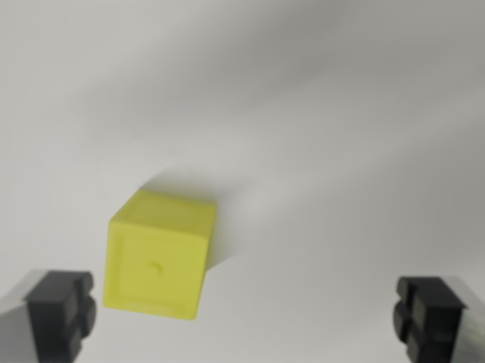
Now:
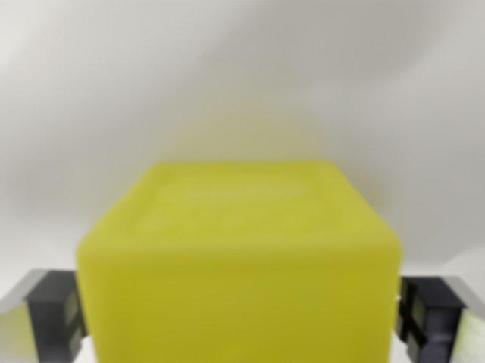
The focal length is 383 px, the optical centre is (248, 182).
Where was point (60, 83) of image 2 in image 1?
[103, 149]
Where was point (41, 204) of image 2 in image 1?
[81, 197]
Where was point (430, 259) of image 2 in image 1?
[253, 257]
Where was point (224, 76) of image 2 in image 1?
[175, 160]
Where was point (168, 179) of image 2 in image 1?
[141, 201]
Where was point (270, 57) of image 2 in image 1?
[195, 157]
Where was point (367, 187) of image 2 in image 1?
[229, 219]
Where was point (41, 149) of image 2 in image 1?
[88, 173]
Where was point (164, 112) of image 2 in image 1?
[146, 169]
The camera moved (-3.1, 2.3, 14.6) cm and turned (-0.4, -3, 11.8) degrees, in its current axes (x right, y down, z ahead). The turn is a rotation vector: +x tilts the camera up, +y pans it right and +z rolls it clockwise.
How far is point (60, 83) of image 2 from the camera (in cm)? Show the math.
Same point in image 1: (103, 149)
Lens distortion: small
With the camera's turn undone = (103, 149) rotated by (0.4, 3, -11.8) degrees = (121, 175)
Parallax in y = 175 - 83 = 92 px
Pixels from centre = 175 - 182 = -7 px
Depth = (focal length × move down - pixels from centre × move ahead) / parallax = (383 × 2.3 - (-7) × 14.6) / 92 = (880.9 - (-102.2)) / 92 = 983.1 / 92 = 10.7 cm
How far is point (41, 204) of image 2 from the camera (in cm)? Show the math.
Same point in image 1: (81, 197)
Lens distortion: small
With the camera's turn undone = (81, 197) rotated by (0.4, 3, -11.8) degrees = (110, 225)
Parallax in x = 110 - 41 = 69 px
Pixels from centre = 110 - 248 = -138 px
Depth = (focal length × move right - pixels from centre × move ahead) / parallax = (383 × (-3.1) - (-138) × 14.6) / 69 = (-1187.3 - (-2014.8)) / 69 = 827.5 / 69 = 12.0 cm
